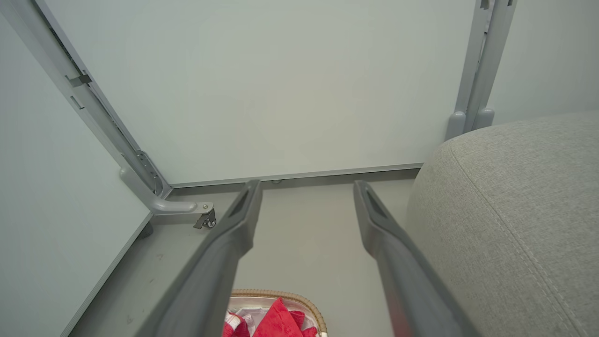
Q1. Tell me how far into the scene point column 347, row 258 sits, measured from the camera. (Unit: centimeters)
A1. 57.6 cm.

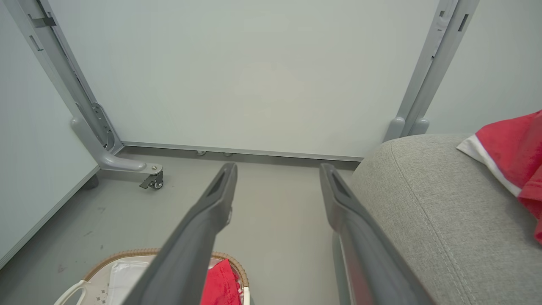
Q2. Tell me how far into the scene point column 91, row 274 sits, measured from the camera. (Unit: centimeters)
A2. 35.0 cm.

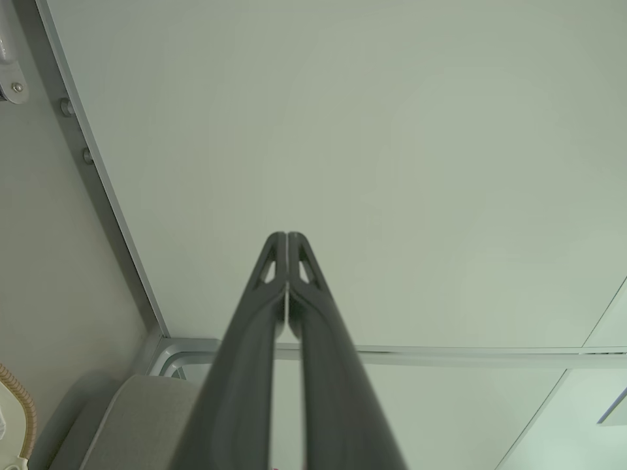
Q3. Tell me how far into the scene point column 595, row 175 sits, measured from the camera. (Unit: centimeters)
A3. 59.5 cm.

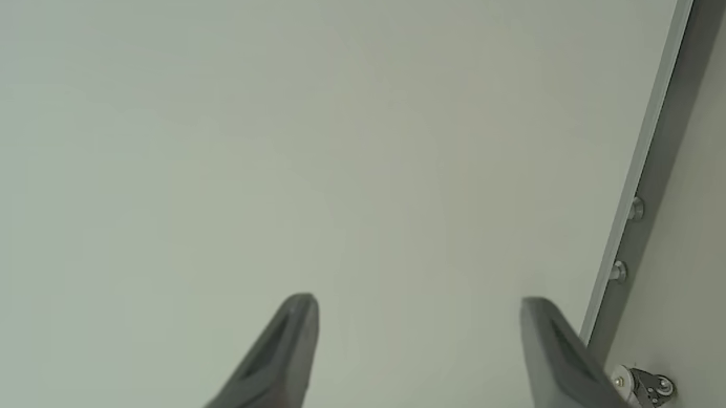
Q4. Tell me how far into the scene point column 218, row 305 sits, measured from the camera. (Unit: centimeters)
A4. 72.1 cm.

